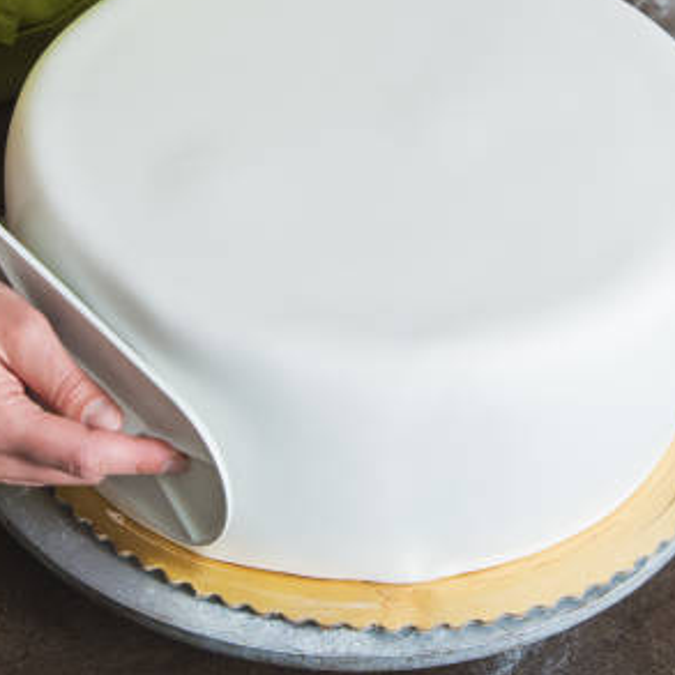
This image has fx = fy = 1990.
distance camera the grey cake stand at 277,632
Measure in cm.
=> 76.2 cm.
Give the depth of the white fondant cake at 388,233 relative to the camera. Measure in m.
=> 0.731 m.
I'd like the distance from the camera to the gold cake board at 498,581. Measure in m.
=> 0.776 m.
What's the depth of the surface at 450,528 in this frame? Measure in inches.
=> 29.8 in.
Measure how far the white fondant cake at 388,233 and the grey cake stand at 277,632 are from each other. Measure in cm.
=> 16.0 cm.
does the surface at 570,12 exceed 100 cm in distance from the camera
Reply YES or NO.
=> NO.
